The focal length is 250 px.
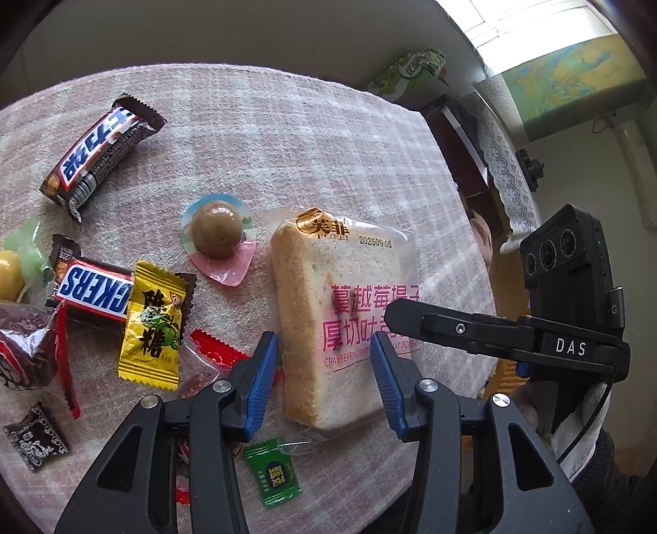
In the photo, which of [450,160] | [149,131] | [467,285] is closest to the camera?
[149,131]

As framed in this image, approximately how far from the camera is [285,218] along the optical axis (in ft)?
0.500

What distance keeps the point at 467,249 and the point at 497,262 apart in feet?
3.658

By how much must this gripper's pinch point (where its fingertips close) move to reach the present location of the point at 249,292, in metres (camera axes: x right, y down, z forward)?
(-0.039, -0.024, 0.001)

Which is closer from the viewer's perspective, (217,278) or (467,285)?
(217,278)

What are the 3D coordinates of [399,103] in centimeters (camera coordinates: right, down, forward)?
(24.9, -55.4, 66.4)

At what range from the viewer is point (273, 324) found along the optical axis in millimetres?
135

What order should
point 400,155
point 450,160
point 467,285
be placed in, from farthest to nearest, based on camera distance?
point 450,160
point 467,285
point 400,155

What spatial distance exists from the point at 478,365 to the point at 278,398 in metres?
0.284

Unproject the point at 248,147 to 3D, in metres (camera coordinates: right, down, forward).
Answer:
(-0.049, -0.081, 0.145)

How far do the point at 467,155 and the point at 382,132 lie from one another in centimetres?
61.5

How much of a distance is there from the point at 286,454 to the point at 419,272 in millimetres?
187

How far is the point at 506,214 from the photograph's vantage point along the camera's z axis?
2.900 feet

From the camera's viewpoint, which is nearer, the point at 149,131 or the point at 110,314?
the point at 110,314

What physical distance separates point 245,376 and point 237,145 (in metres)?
0.135

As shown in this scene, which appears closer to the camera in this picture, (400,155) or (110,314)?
(110,314)

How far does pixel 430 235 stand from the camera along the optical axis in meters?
0.251

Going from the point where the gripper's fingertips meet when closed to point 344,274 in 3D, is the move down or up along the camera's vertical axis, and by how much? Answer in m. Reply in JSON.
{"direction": "up", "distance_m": 0.034}

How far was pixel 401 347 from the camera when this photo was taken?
142 millimetres

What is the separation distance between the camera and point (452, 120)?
0.671 meters

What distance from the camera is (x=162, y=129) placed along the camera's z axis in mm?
112

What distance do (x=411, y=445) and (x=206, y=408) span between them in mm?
195

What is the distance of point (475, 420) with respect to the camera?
0.195 feet

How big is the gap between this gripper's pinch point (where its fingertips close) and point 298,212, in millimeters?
80

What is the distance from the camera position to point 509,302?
1.211 m

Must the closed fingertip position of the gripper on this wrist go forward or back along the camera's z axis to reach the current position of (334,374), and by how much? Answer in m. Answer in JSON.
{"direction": "back", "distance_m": 0.021}

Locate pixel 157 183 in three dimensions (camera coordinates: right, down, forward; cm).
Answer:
(-8.9, -4.8, 10.9)
